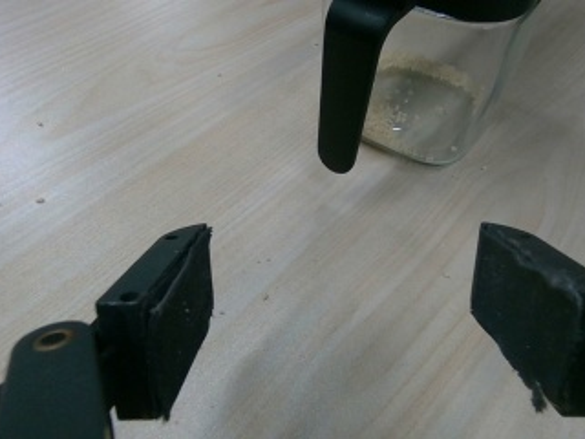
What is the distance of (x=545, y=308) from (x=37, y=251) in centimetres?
16.7

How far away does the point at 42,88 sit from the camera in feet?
0.715

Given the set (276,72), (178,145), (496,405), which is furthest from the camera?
(276,72)

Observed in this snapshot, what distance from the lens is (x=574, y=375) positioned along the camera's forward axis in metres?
0.064

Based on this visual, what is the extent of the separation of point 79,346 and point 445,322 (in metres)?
0.109

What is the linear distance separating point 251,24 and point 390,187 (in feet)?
0.499

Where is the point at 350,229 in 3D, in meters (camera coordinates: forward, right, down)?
(0.154, 0.023, 0.004)

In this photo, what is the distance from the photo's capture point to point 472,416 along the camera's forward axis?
113 millimetres

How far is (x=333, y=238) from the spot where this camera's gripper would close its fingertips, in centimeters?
3.9

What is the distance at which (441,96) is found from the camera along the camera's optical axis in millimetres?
162

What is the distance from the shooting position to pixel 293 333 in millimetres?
131

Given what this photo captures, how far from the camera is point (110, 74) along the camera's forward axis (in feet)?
0.733

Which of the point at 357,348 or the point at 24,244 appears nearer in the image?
the point at 357,348

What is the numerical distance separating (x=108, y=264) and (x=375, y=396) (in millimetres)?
105

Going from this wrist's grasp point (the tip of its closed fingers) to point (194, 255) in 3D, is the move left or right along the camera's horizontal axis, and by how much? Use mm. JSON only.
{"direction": "left", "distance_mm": 36}

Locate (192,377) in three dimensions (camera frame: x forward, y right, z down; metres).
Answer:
(0.124, -0.031, 0.049)

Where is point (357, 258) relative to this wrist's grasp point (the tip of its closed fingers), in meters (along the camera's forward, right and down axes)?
(0.034, 0.009, 0.007)

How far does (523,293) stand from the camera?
0.247 feet

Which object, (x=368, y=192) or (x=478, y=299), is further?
(x=368, y=192)

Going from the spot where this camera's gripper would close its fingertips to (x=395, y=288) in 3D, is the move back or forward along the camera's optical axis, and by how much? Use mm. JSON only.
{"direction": "forward", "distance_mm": 25}

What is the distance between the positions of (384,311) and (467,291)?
0.101 ft

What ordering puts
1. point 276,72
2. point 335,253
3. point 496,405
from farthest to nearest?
point 276,72 > point 335,253 > point 496,405

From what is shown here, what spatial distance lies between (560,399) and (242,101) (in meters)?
0.181

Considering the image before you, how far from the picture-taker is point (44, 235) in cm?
16.0

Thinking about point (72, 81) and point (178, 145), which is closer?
point (178, 145)

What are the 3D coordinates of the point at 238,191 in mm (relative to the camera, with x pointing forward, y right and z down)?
(169, -22, -12)

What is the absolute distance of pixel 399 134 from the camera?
17.5 cm
